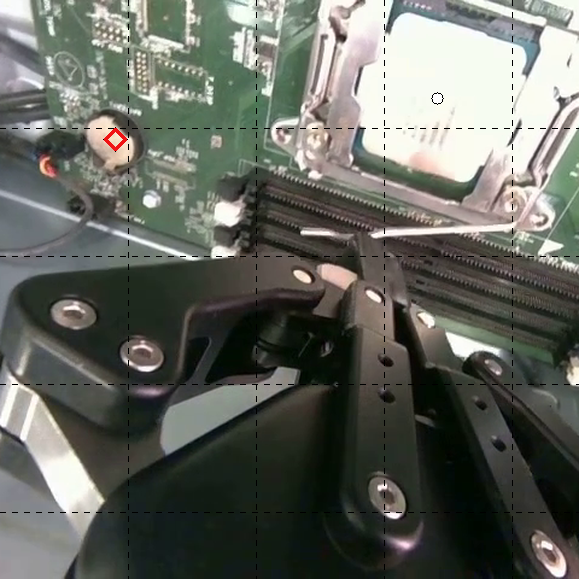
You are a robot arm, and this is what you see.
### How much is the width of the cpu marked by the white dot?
Maybe 4.7 cm.

